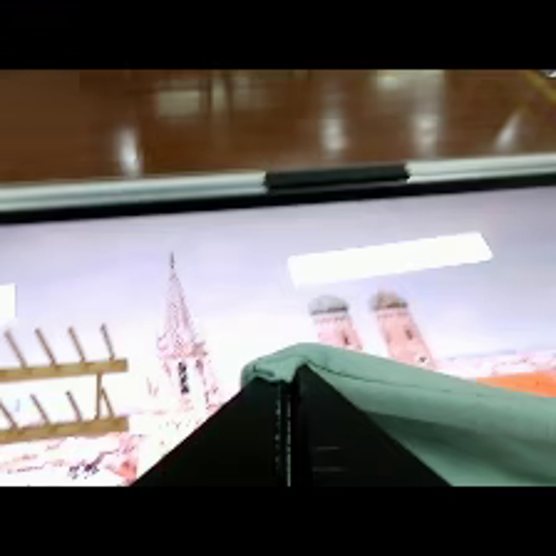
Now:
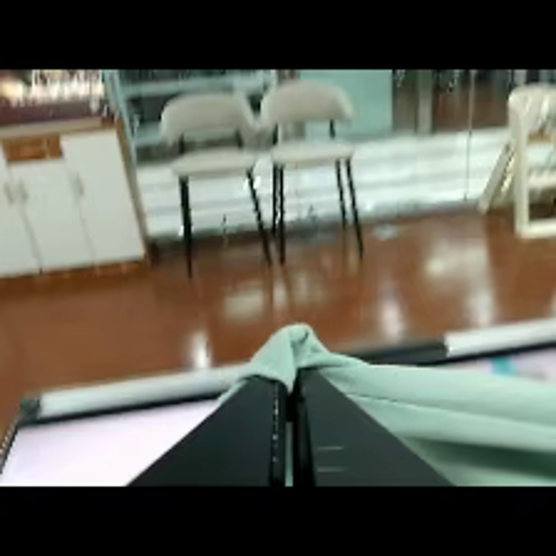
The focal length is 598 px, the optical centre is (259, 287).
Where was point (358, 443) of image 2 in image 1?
on the gripper
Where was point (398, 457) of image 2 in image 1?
on the gripper
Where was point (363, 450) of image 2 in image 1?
on the gripper
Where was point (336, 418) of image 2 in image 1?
on the gripper
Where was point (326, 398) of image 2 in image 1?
on the gripper
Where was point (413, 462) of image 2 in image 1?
on the gripper
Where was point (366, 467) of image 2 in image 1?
on the gripper
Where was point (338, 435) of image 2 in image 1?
on the gripper
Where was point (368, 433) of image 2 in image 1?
on the gripper
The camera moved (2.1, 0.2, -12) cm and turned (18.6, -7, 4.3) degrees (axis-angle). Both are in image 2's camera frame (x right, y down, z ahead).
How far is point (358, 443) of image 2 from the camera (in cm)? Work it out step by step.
In image 1: it moves with the camera, so can't triangulate
Depth by eye ≈ 12.1 cm
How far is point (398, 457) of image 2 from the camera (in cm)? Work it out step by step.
In image 1: it moves with the camera, so can't triangulate
Depth by eye ≈ 11.4 cm
